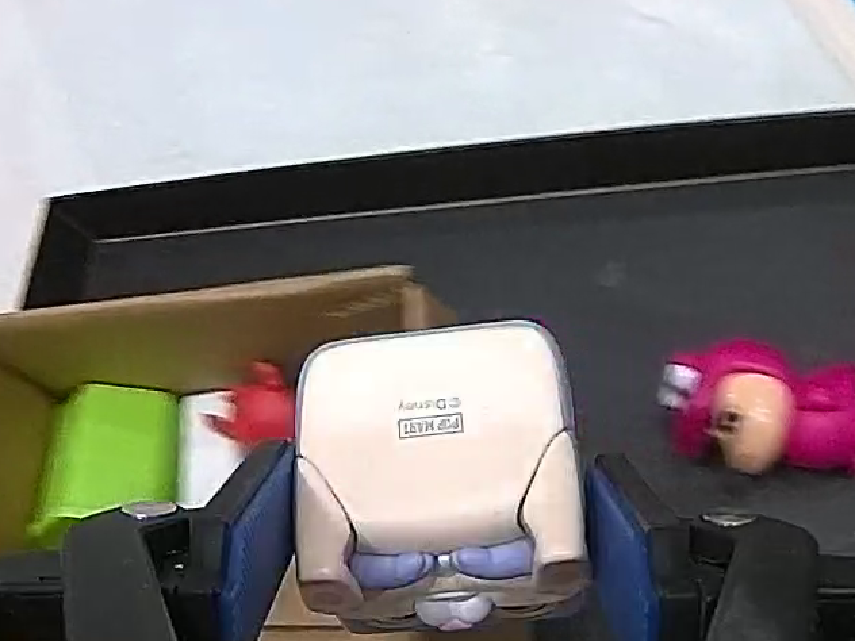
1. Which way should a virtual pan shift the view, right or left, so that the pink figurine near (775,417) drifts toward the edge?
A) right
B) left
B) left
2. If the camera were level and pointing due north, would the tray near (620,254) be toward the west or east?
A) east
B) west
A) east
3. Of the statements the pink figurine near (775,417) is nearer or the cream figurine near (437,464) is nearer, regarding closeness to the lens, which one is an error?
A) the cream figurine is nearer
B) the pink figurine is nearer
B) the pink figurine is nearer
4. With x increasing rightward, is the step dx from the pink figurine near (775,417) to the image centre positive?
A) yes
B) no
B) no
